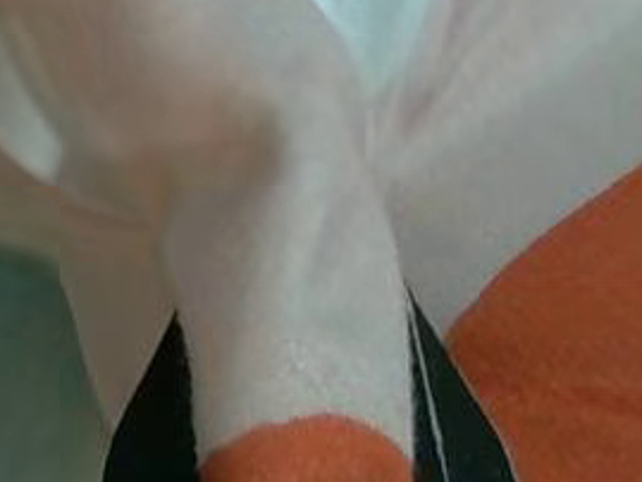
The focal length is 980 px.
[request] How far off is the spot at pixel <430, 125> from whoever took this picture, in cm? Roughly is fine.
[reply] I'd say 12 cm.
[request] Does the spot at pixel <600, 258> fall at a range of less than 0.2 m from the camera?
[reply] Yes.
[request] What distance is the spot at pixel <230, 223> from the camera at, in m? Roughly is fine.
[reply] 0.07 m from the camera.
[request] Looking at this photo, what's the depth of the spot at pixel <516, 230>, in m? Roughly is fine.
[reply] Looks like 0.12 m.
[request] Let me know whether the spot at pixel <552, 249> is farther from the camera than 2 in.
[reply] Yes.
